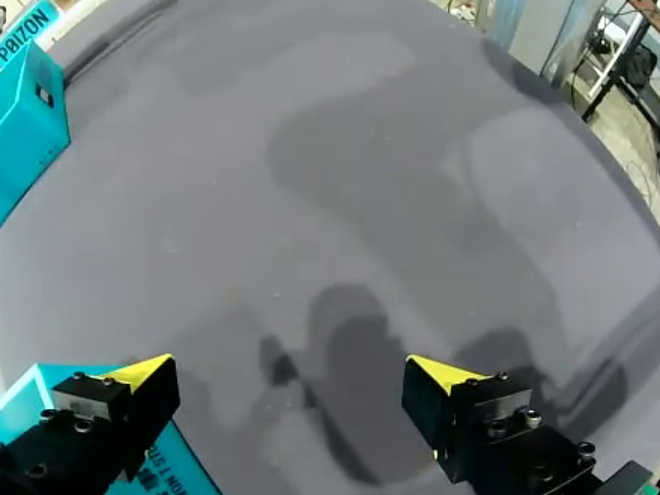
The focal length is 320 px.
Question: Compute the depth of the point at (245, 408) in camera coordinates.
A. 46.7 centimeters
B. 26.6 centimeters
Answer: B

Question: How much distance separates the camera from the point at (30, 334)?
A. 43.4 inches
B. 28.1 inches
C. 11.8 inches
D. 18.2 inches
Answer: C

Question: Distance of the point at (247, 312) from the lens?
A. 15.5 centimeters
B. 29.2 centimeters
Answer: B

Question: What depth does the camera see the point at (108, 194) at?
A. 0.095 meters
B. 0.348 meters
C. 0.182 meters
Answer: B

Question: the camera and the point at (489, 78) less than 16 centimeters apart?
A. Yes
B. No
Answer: B

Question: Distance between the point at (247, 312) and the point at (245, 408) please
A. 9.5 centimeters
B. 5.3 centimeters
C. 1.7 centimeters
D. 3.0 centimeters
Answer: A

